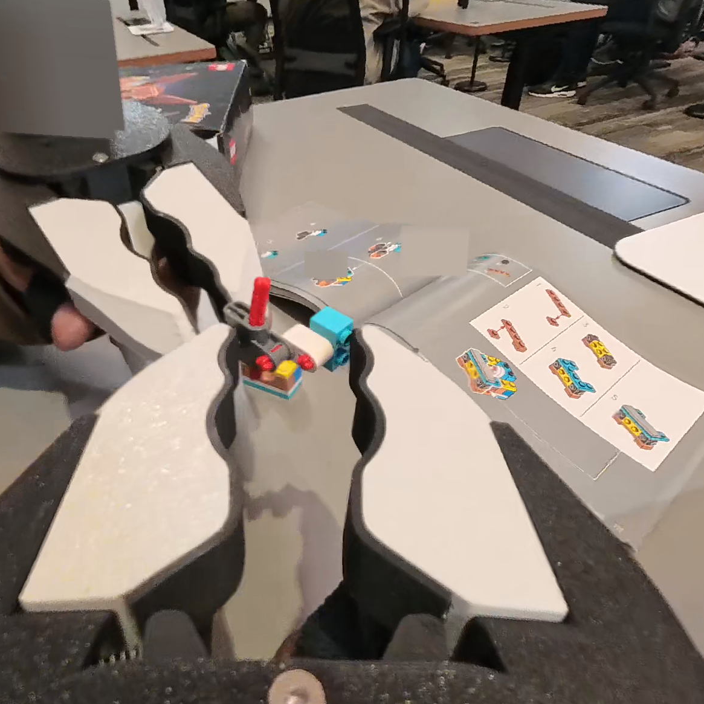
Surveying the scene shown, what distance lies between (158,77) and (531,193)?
1.443 ft

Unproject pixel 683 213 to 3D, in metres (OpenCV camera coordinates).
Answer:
(0.280, -0.119, 0.461)

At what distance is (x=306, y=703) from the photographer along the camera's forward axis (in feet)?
0.167

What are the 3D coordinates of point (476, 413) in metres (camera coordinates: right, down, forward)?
(0.024, 0.012, 0.100)

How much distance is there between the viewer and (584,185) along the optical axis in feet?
1.666

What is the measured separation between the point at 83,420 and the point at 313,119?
2.237 feet

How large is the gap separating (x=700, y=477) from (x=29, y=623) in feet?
0.926

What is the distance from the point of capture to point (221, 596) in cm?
7.3

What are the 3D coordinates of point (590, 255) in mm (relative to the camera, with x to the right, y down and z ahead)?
(181, -74, 406)

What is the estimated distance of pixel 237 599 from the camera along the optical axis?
193mm

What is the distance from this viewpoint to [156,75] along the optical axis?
22.30 inches

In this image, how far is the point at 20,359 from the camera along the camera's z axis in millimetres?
297

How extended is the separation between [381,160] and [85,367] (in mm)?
403

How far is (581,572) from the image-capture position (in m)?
0.071

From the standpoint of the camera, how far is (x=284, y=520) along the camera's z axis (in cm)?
22.1

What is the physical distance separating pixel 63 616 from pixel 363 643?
0.154 m

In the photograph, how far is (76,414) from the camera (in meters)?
0.263

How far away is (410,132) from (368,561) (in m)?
0.639
